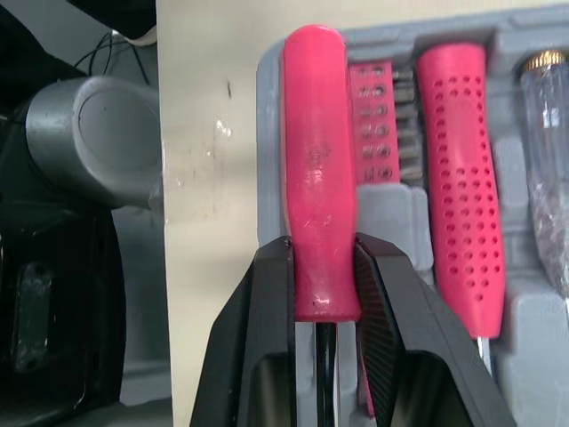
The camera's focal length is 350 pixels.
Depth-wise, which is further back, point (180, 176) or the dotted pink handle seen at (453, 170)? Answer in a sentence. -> I think point (180, 176).
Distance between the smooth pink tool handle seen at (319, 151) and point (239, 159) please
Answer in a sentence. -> The distance is about 0.063 m.
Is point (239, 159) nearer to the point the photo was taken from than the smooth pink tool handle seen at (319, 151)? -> nope
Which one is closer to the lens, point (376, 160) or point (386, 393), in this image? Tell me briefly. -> Point (386, 393), I think.
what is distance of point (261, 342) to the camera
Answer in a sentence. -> I'd estimate 0.060 m.
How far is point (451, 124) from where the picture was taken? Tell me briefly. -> Estimated at 0.122 m.
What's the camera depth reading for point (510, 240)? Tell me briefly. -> About 0.121 m.
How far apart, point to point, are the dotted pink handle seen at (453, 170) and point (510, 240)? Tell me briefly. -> Approximately 0.032 m.
